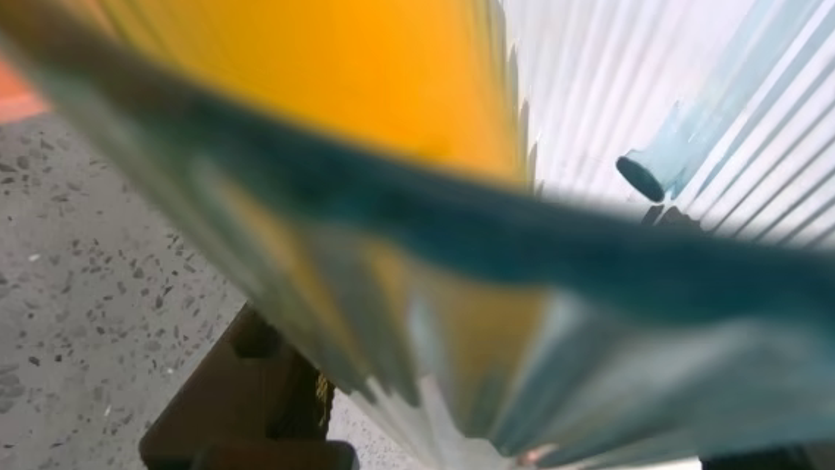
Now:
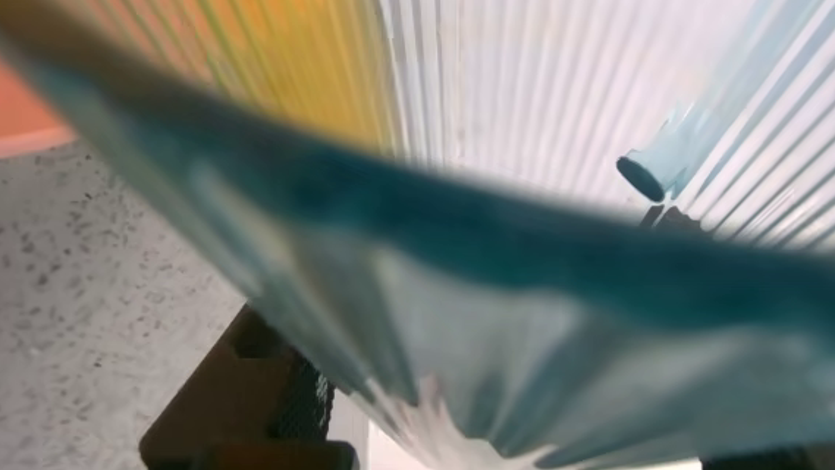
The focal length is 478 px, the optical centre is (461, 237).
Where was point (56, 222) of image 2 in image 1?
[157, 246]
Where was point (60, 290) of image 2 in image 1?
[177, 310]
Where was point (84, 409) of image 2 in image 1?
hidden
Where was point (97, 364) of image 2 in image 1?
hidden
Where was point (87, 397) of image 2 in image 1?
hidden
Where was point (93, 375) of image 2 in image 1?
hidden
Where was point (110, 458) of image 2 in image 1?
hidden
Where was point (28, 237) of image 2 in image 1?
[135, 263]
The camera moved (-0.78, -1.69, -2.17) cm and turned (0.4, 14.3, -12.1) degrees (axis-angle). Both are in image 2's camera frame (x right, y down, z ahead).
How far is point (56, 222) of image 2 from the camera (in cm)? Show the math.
Same point in image 1: (157, 246)
Lens distortion: small
Corrected for the turn = (157, 246) rotated by (-0.4, -14.3, 12.1) degrees = (-40, 159)
Parallax in x = -40 - 56 = -96 px
Pixels from centre = -40 - 461 = -501 px
Depth = (focal length * move right - pixels from centre * move ahead) / parallax = (478 * (-0.78) - (-501) * (-2.17)) / (-96) = (-372.84 - 1087.17) / (-96) = -1460.01 / (-96) = 15.2 cm
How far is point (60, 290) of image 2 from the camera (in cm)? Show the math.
Same point in image 1: (177, 310)
Lens distortion: small
Corrected for the turn = (177, 310) rotated by (-0.4, -14.3, 12.1) degrees = (-29, 241)
Parallax in x = -29 - 60 = -89 px
Pixels from centre = -29 - 461 = -490 px
Depth = (focal length * move right - pixels from centre * move ahead) / parallax = (478 * (-0.78) - (-490) * (-2.17)) / (-89) = (-372.84 - 1063.3) / (-89) = -1436.14 / (-89) = 16.1 cm
